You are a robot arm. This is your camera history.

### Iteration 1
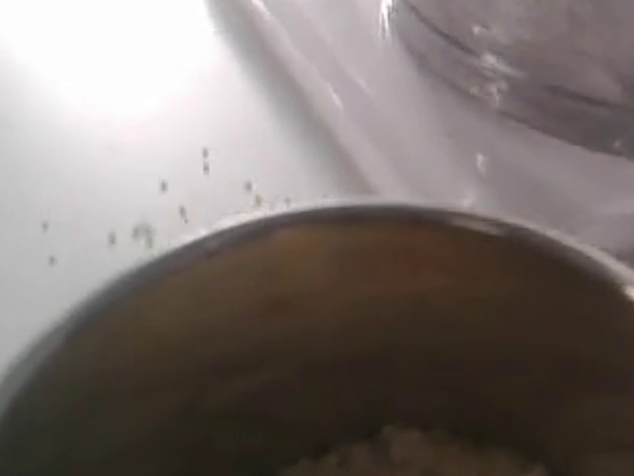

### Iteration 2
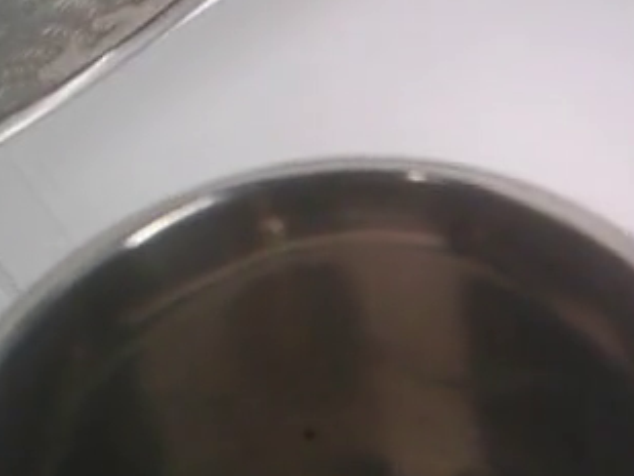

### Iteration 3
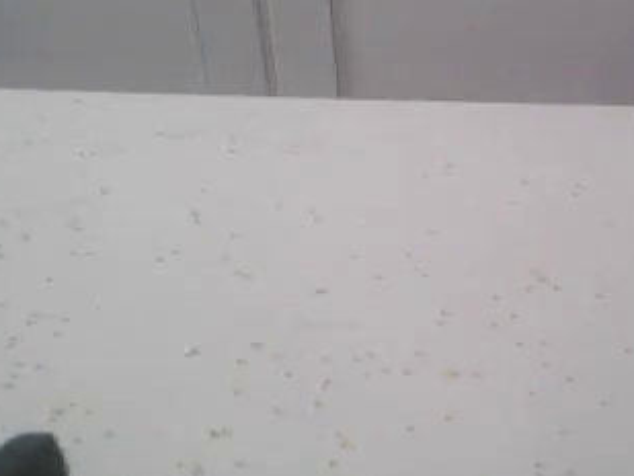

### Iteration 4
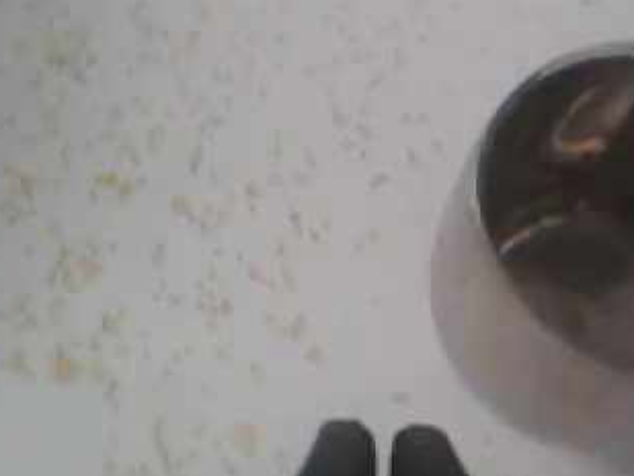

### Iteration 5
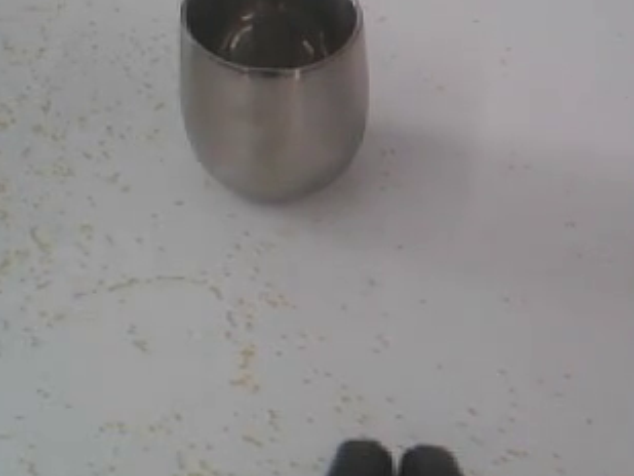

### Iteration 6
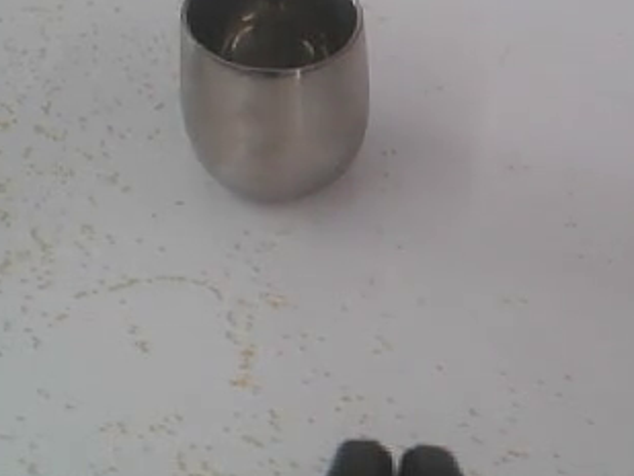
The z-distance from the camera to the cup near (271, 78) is 14.1in.
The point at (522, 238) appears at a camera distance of 15.9in.
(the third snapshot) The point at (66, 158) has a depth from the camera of 15.9in.
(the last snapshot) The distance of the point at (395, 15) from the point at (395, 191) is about 4.6in.
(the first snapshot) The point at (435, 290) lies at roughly 4.1in from the camera.
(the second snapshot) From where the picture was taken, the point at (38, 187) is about 34.0in away.
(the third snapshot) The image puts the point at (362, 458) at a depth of 11.0in.
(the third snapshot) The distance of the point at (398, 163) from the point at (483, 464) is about 5.7in.
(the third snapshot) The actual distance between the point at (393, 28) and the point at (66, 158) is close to 20.3in.
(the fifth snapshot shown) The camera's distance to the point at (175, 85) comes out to 18.2in.
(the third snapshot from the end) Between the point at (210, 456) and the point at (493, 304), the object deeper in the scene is the point at (210, 456).
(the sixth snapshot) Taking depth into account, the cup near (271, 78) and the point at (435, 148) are 4.1in apart.
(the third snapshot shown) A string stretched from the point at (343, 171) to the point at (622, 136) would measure 4.3in.
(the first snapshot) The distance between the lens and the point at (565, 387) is 4.0in.
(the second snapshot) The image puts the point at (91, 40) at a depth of 9.5in.
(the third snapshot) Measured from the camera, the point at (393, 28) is 34.3in away.
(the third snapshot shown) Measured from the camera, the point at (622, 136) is 15.2in away.
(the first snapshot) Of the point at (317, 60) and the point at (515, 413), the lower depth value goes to the point at (515, 413).
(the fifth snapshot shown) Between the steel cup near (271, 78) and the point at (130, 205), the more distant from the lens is the point at (130, 205).
